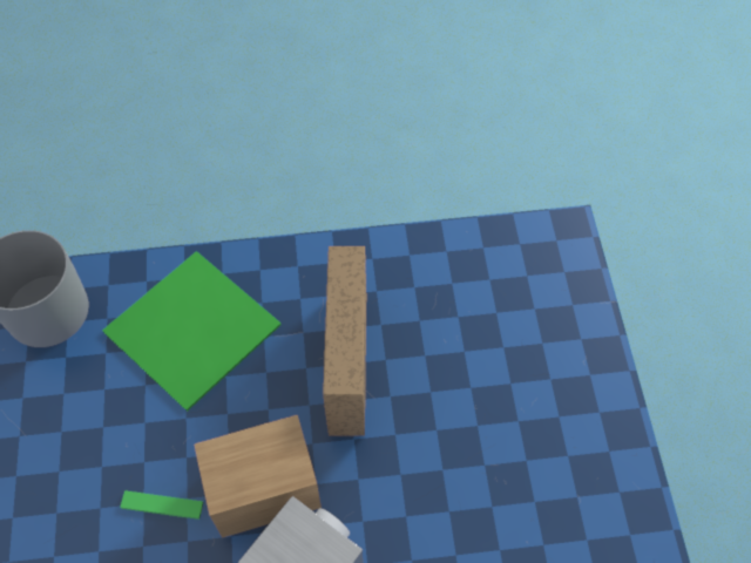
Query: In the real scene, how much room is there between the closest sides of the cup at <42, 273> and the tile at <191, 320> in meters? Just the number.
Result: 0.020
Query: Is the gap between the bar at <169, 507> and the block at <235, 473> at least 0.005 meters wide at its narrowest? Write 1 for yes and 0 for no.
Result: 1
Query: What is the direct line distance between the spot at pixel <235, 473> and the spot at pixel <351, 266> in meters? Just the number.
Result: 0.177
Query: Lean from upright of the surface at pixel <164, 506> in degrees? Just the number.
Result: 89
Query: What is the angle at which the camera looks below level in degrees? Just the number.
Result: 60
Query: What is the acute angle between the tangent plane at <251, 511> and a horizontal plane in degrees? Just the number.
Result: 90
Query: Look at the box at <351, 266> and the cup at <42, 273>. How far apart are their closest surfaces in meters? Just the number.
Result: 0.205
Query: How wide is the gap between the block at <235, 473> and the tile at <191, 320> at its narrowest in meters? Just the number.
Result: 0.053
